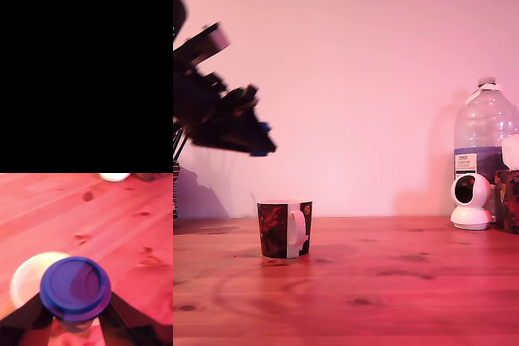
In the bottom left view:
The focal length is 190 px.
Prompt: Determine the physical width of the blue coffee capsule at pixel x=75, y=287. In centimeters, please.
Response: 3.2 centimeters

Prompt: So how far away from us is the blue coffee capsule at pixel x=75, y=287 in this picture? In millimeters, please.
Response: 90 millimeters

